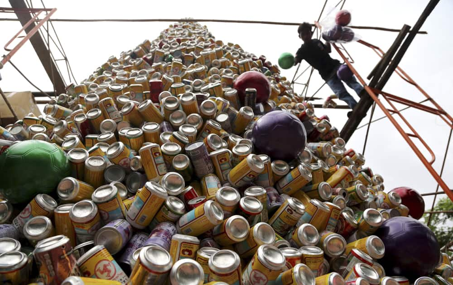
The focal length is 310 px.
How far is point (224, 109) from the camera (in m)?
1.090
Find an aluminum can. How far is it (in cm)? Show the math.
Position in the image: (146, 205)
Edge pixels: (132, 225), (159, 184)
Span in the image = √((159 - 132)² + (225 - 184)²) = 49 px
Physical span ≈ 11.4 cm
Distance from the camera = focal length × physical span / span in the image = 310 × 11.4 / 49 = 72.1 cm
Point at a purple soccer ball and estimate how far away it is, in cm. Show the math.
Position in the image: (408, 248)
Edge pixels: (386, 220), (429, 274)
Span in the image = √((429 - 386)² + (274 - 220)²) = 69 px
Physical span ≈ 17.7 cm
Distance from the camera = focal length × physical span / span in the image = 310 × 17.7 / 69 = 79.5 cm
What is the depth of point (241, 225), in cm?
71.3
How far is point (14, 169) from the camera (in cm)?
74.3
